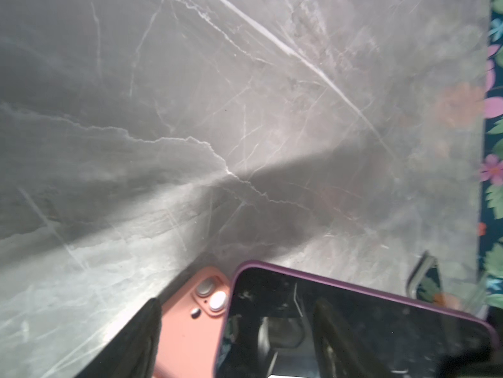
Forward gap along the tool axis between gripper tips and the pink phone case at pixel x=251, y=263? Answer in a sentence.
Depth-wise, along the approach, the pink phone case at pixel x=251, y=263 lies in front of the fingers by 1.0 inches.
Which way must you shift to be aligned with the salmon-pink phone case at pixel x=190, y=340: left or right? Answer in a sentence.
Horizontally, the salmon-pink phone case at pixel x=190, y=340 is offset from the gripper to the left.
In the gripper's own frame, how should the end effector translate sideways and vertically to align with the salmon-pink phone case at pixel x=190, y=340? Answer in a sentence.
The alignment correction needed for the salmon-pink phone case at pixel x=190, y=340 in the gripper frame is 1.4 inches left and 3.1 inches down.
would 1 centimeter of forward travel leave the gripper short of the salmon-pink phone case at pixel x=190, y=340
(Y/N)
Y
